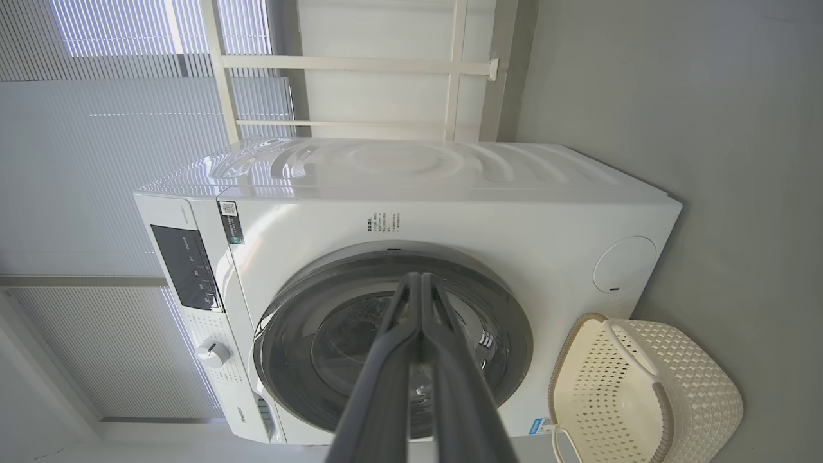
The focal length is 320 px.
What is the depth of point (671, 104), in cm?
46.9
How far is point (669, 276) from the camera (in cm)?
48.0
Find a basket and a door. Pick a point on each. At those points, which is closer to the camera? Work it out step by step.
Basket: pixel (636, 399), depth: about 54.6 cm
Door: pixel (283, 341), depth: about 47.8 cm
Depths: 47.8 < 54.6
Closer: door
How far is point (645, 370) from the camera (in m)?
0.363
